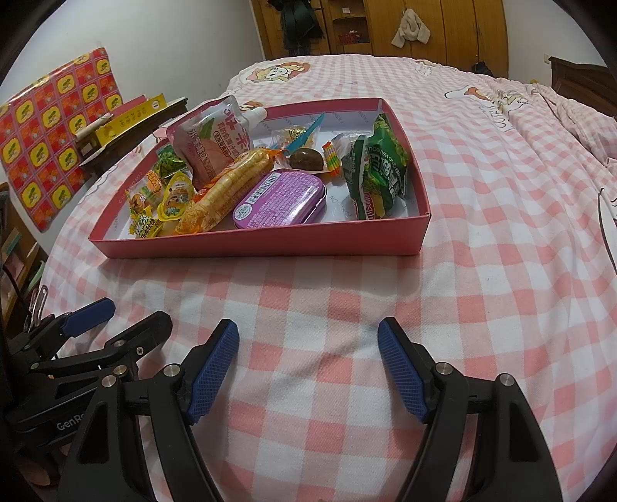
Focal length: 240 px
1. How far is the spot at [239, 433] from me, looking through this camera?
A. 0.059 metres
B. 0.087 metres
B
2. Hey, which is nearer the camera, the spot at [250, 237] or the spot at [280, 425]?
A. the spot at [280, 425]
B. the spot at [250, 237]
A
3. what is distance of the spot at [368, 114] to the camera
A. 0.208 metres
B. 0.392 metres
A
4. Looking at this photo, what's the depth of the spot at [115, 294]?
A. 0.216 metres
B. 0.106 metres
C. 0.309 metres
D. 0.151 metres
D
